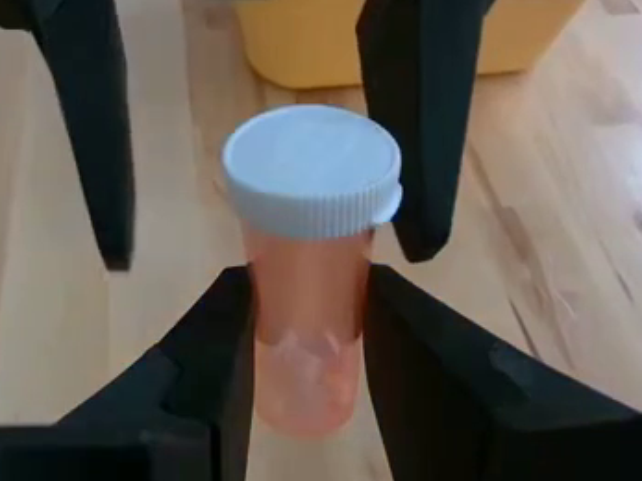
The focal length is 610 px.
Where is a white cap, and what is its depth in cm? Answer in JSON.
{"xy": [311, 156], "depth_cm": 8.5}
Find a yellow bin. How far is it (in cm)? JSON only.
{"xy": [298, 23], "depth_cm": 29.1}
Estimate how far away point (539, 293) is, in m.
0.27
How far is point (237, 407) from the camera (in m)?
0.07
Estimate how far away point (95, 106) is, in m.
0.09
